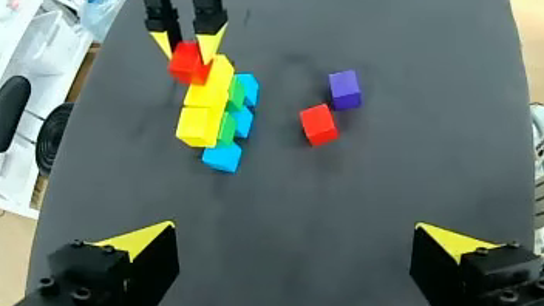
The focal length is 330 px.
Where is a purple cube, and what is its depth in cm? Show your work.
Position in the image: (345, 90)
Edges: (342, 71), (348, 109)
Span in the image = √((348 - 342)² + (109 - 71)²) = 38 px
Physical span ≈ 4.2 cm
Depth = focal length · physical span / span in the image = 330 · 4.2 / 38 = 36.5 cm
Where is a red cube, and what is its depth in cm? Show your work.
Position in the image: (317, 118)
Edges: (313, 107), (324, 142)
Span in the image = √((324 - 313)² + (142 - 107)²) = 37 px
Physical span ≈ 3.9 cm
Depth = focal length · physical span / span in the image = 330 · 3.9 / 37 = 34.8 cm
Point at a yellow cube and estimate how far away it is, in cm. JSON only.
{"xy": [210, 95], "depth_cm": 30.9}
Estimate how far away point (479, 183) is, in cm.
29.6
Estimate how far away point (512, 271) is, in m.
0.062
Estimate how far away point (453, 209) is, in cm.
29.2
